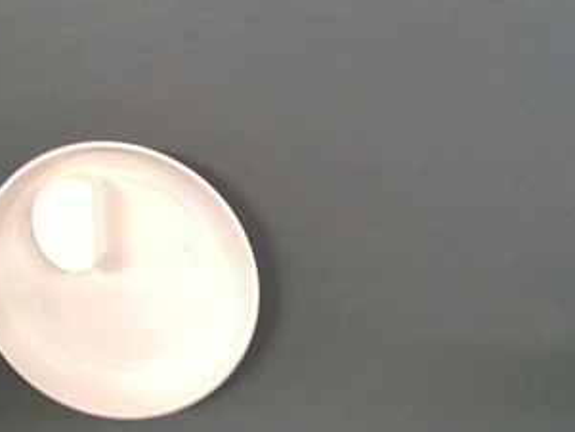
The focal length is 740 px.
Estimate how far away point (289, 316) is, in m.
0.520
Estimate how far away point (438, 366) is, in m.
0.516
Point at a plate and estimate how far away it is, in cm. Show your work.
Location: (127, 322)
Edge pixels: (116, 142), (116, 417)
Size in pixels = 417 − 142 = 275 px
Actual size ≈ 19.9 cm
Distance from the camera = focal length × actual size / size in pixels = 740 × 19.9 / 275 = 53.5 cm
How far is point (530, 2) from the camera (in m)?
0.452
